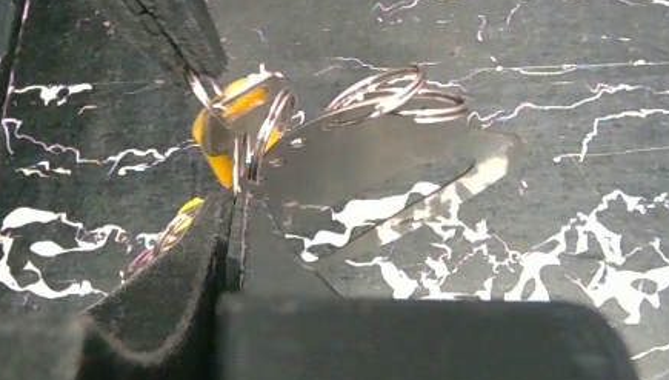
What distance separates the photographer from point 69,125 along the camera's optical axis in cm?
31.1

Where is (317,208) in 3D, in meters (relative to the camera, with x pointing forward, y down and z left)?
(0.289, 0.007, 0.008)

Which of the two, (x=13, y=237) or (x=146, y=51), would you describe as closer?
(x=146, y=51)

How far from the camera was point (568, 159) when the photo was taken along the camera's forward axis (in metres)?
0.288

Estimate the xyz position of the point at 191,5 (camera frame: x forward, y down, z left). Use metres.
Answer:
(0.137, -0.039, 0.031)

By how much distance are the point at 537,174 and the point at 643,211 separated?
0.138 feet

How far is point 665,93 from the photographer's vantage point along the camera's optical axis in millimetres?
294

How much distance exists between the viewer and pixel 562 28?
1.007 feet

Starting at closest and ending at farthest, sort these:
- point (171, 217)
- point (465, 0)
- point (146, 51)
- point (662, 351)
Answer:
1. point (146, 51)
2. point (662, 351)
3. point (171, 217)
4. point (465, 0)

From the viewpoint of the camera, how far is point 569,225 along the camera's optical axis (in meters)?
0.280

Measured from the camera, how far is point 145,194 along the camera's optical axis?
0.297 metres

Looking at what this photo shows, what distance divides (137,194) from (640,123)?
219mm

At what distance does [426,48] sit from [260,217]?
0.207 m

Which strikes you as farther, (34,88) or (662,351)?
(34,88)

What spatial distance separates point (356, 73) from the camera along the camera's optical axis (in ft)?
1.010

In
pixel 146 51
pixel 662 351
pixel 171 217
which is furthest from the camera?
pixel 171 217

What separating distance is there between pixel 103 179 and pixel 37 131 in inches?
1.78

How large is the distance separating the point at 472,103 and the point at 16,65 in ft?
0.743

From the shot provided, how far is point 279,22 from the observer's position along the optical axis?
0.319m

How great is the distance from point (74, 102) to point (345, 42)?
135mm

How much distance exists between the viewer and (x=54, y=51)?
1.064ft

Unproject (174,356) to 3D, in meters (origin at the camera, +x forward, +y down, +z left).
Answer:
(0.048, 0.012, 0.011)

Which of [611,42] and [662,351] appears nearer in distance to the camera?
[662,351]
